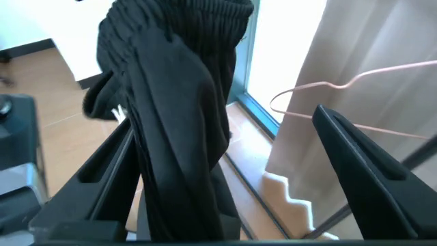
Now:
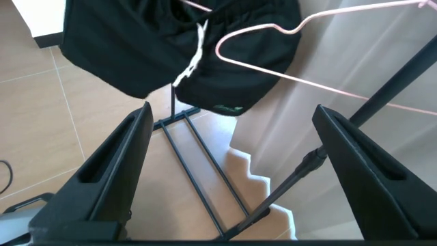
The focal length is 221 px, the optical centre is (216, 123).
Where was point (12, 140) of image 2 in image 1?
[64, 176]
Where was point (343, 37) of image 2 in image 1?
[380, 64]
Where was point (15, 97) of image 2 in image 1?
[64, 136]
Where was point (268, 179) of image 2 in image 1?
[309, 203]
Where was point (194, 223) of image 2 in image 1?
out of view
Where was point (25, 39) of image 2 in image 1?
[70, 83]
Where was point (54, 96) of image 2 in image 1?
[97, 132]
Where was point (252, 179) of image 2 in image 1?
[292, 203]
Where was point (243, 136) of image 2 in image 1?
[279, 159]
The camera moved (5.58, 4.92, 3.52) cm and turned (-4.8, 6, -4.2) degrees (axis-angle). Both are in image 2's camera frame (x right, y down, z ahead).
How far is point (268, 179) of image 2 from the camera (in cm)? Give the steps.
Same point in image 1: (309, 203)
Lens distortion: small
Corrected for the turn = (309, 203) rotated by (4.8, -6, 4.2) degrees = (276, 186)
Disparity in x = 276 - 268 = 8 px, too small to triangulate
Depth: about 129.3 cm
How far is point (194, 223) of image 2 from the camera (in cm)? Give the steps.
Same point in image 1: out of view, so can't triangulate
Depth: about 113.2 cm
